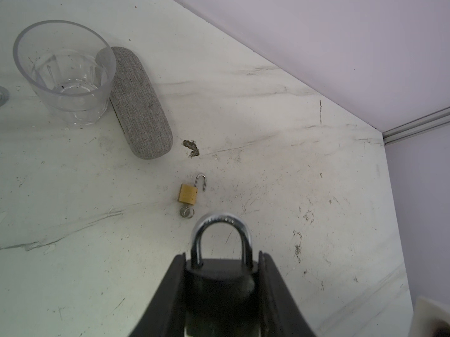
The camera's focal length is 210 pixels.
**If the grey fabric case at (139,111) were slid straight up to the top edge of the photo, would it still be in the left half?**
yes

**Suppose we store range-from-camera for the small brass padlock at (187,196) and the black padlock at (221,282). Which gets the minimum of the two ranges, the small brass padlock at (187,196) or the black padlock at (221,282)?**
the black padlock

